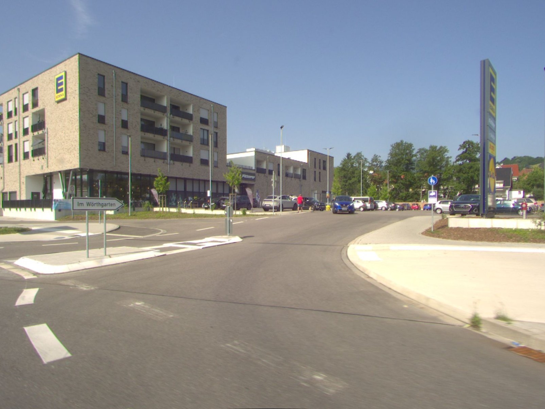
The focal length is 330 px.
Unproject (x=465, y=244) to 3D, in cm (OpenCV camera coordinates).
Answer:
(750, 149, 1307)

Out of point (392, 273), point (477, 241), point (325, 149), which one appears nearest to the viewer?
point (392, 273)

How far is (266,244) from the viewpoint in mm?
14744

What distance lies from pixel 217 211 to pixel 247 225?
37.8 feet

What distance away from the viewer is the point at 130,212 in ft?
114

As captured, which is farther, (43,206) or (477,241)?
(43,206)

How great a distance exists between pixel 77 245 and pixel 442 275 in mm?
14845

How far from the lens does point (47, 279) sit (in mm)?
7839

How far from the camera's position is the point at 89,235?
65.8ft

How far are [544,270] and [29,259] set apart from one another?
1396cm

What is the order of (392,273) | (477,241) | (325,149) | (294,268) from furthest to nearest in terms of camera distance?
(325,149), (477,241), (294,268), (392,273)

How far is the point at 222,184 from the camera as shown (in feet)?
192

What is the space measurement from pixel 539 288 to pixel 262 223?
61.8 ft

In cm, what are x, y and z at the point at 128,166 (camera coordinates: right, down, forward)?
(-1796, -458, 4154)

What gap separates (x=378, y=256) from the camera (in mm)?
10977

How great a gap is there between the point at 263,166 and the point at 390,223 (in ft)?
149

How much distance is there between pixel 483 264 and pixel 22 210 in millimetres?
44516

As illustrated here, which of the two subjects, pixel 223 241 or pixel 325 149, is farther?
pixel 325 149

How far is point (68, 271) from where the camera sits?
8921 mm

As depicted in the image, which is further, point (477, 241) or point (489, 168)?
point (489, 168)

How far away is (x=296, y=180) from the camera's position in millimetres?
75777

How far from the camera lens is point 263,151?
71.6m

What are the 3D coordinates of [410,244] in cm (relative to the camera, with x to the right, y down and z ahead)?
(546, 151, 1328)
